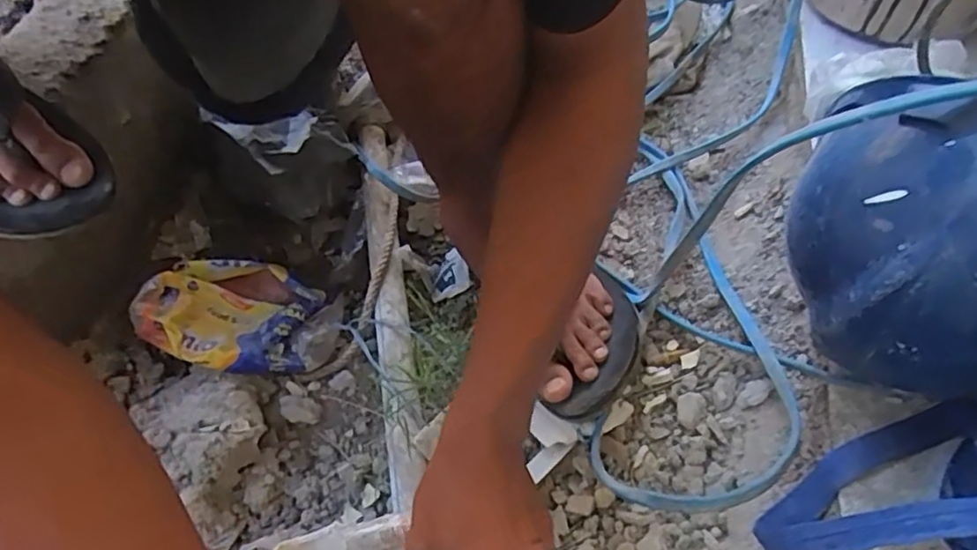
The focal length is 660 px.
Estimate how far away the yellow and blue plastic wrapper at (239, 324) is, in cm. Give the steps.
Opposite edges: (141, 285), (322, 308)
Real size ≈ 18.0 cm
Size in pixels = √((322 - 141)² + (308 - 285)²) = 182 px
Distance from the camera = focal length · real size / size in pixels = 660 · 18.0 / 182 = 65.3 cm
